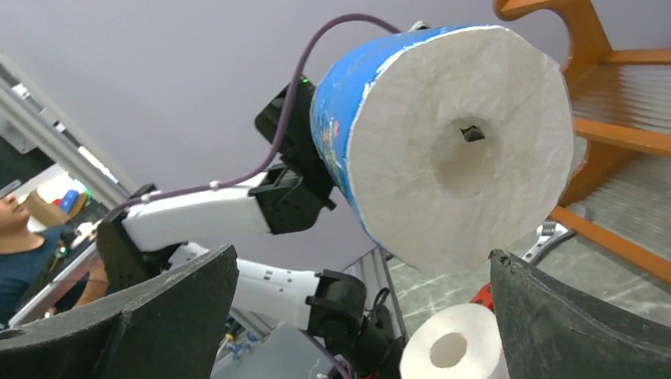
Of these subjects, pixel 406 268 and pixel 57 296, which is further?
pixel 57 296

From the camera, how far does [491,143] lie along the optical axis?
0.612 ft

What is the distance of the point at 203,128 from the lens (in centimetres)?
79.8

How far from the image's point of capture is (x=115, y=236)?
1.776ft

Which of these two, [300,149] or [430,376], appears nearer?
[430,376]

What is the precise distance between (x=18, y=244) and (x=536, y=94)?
1814mm

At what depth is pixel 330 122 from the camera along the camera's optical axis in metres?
0.208

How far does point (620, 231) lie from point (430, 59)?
46.8 cm

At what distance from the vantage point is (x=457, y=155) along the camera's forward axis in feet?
0.617

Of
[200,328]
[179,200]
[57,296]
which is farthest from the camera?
[57,296]

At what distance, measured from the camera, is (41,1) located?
72.6cm

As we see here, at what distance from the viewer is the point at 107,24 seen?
738 millimetres

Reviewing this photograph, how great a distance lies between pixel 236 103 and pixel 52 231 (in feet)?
4.194

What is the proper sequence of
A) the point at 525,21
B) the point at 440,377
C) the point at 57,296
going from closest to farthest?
1. the point at 440,377
2. the point at 525,21
3. the point at 57,296

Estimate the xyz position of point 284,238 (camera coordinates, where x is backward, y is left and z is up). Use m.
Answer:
(-0.875, 0.100, -0.098)

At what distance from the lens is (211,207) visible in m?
0.493

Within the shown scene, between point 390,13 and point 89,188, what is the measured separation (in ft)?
2.020

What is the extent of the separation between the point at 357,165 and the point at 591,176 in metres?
0.539

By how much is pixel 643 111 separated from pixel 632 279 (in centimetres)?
18.2

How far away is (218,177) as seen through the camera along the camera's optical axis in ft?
2.721

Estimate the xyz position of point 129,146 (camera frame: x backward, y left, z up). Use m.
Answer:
(-0.807, 0.363, 0.075)

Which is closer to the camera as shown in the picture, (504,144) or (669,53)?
(504,144)

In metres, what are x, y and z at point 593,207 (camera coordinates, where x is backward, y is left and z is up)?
(-0.563, -0.357, -0.025)
